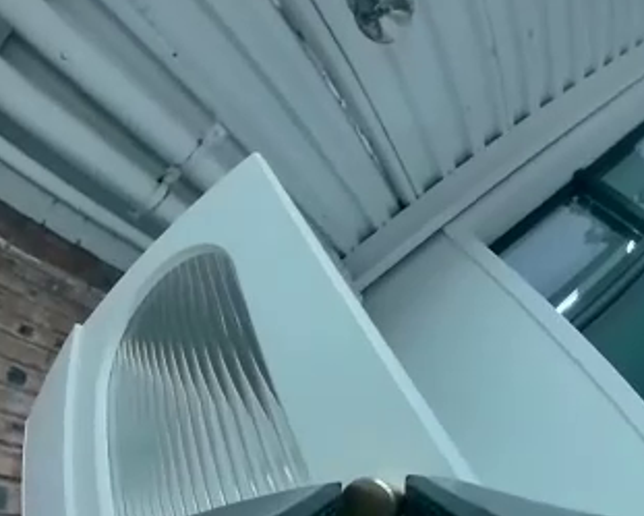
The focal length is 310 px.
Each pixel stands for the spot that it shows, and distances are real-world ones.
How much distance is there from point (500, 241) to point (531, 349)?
0.877 meters

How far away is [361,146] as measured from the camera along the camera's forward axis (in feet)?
4.950

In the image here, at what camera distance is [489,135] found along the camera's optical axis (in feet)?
5.569

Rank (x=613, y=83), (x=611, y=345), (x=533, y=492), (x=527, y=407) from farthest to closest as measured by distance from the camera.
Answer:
1. (x=613, y=83)
2. (x=611, y=345)
3. (x=527, y=407)
4. (x=533, y=492)

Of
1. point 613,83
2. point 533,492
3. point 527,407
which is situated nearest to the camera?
point 533,492

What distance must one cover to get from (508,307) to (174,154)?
55.37 inches

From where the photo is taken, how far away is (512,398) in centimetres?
103.3

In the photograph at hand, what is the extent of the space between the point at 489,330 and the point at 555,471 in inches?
26.40

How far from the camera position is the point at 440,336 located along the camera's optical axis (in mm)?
1372

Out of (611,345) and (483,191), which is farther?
(483,191)

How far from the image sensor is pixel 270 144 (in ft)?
4.411

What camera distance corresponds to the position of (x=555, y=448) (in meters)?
0.830

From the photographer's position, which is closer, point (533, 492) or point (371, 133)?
point (533, 492)

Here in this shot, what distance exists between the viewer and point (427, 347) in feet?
4.521

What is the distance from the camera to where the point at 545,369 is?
1.020 metres

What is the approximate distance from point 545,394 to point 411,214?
1.177 metres

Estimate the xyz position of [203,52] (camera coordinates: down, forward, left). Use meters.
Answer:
(-0.738, 1.058, 0.432)

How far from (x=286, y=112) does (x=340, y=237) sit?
72.5 cm

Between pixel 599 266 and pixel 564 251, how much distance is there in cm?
23.0

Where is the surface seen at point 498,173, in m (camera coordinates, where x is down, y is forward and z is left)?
(-0.520, 1.613, -0.971)

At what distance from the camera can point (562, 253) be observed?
1544mm

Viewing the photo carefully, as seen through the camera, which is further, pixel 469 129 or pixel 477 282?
pixel 469 129

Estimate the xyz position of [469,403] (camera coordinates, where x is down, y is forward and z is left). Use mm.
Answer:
(605, 1125, -617)
